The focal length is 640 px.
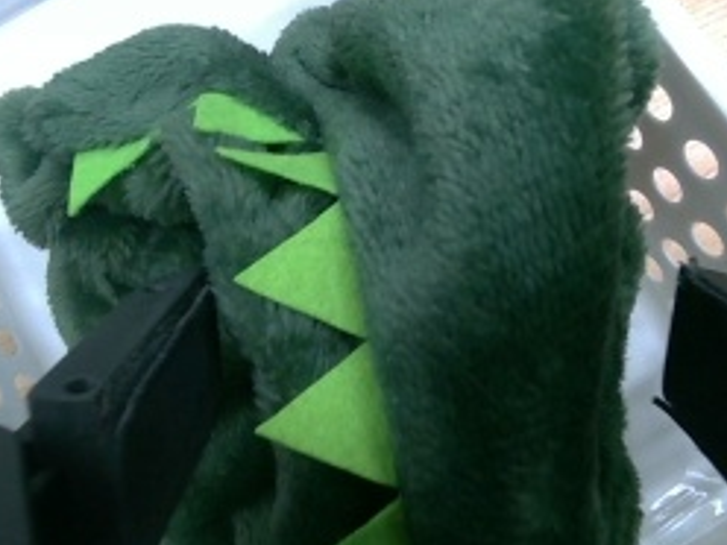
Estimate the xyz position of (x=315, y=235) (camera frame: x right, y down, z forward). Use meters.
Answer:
(-0.006, -0.005, 0.086)

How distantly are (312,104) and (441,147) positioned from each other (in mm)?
39

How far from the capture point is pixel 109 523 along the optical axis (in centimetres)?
6.6

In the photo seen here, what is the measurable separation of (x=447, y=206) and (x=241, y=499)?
72mm

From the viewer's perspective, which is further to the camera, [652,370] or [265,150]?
[652,370]

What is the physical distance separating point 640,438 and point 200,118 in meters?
0.14

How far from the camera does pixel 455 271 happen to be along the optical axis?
2.73 inches

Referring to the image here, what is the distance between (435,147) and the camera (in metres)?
0.07

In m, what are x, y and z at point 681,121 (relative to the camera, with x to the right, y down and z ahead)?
(0.060, -0.029, 0.119)

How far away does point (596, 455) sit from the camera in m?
0.07

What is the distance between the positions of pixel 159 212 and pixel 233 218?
29mm

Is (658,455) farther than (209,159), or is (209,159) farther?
(658,455)

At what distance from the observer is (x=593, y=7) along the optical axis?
72 mm

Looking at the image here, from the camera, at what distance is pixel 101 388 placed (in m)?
0.07

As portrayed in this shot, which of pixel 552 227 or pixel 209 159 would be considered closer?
pixel 552 227

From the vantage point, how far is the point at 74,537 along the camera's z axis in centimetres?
6.6

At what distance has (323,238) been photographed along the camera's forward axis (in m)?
0.09
